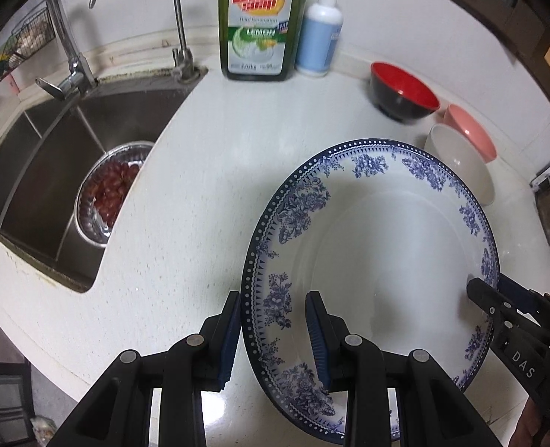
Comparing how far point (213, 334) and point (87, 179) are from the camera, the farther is point (87, 179).
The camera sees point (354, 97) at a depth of 304 millimeters.
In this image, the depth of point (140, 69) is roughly 319 millimeters.
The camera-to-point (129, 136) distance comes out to 405 millimeters.
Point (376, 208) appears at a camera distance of 144 millimeters.
